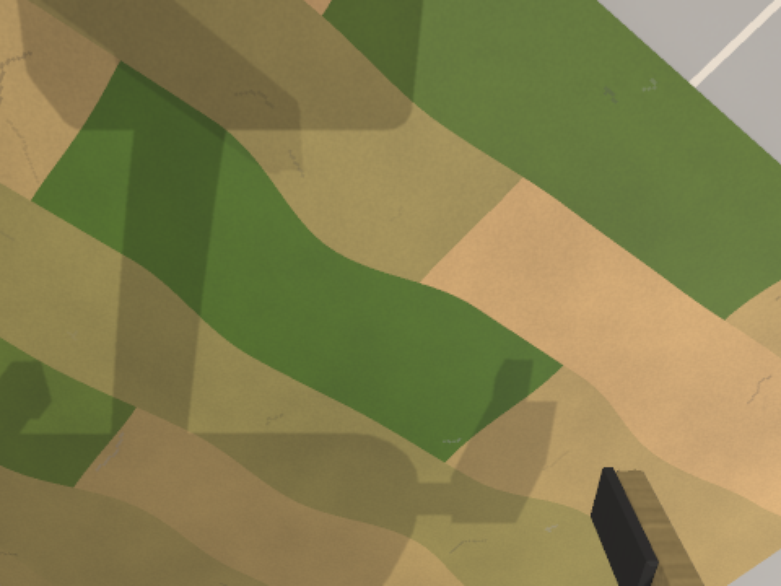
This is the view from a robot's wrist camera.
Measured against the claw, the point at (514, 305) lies right.
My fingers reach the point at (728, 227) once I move 9.3 centimeters right, 2.7 centimeters up and 5.0 centimeters forward.
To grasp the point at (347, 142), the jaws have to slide right.
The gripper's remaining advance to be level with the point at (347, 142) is 5.1 centimeters.
